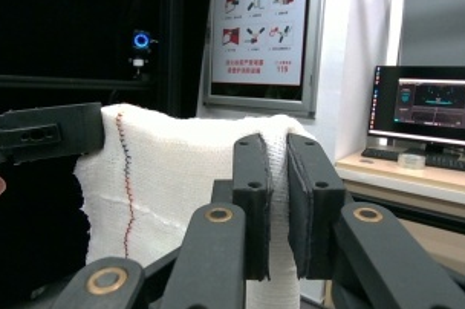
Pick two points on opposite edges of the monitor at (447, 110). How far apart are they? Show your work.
Physical size ≈ 35.6 cm
Endpoints: (447, 146), (448, 66)
Size in the image = √((448 − 447)² + (146 − 66)²) = 80 px
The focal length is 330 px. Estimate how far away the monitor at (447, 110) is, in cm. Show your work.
Distance = focal length × physical size / size in the image = 330 × 35.6 / 80 = 146.8 cm
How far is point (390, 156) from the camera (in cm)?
147.6
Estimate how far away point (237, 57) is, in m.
1.61
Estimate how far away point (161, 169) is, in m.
0.16
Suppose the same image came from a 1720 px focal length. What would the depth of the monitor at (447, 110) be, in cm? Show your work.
Distance = focal length × physical size / size in the image = 1720 × 35.6 / 80 = 765.4 cm
